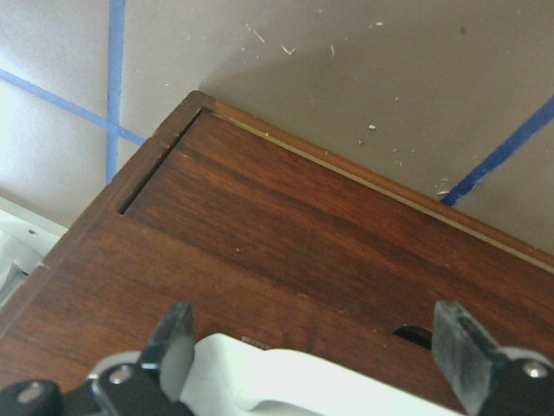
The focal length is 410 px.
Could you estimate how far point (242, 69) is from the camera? approximately 24.5 cm
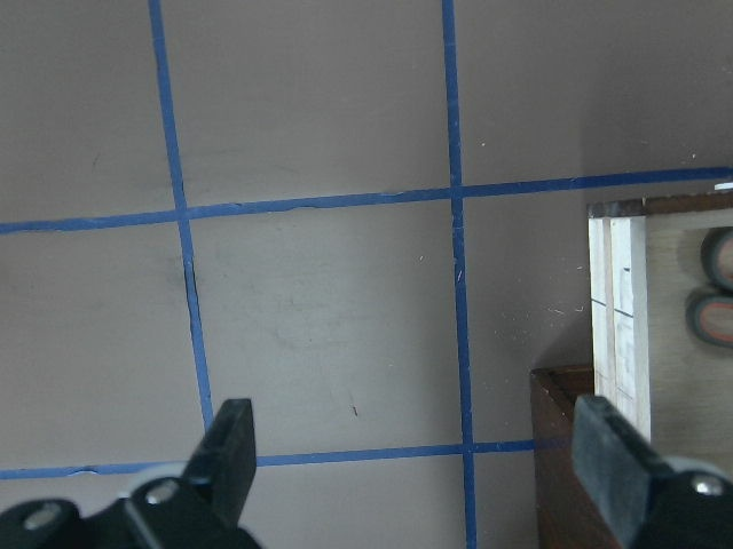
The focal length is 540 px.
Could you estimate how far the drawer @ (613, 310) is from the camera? approximately 32.2 cm
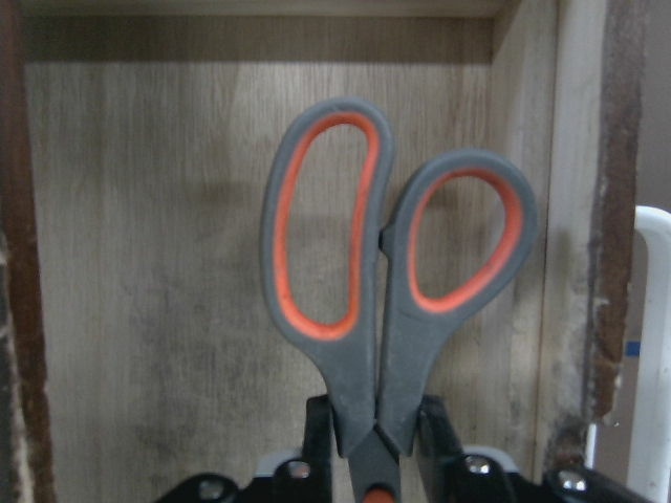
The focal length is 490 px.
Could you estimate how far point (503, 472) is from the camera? approximately 11.1 cm
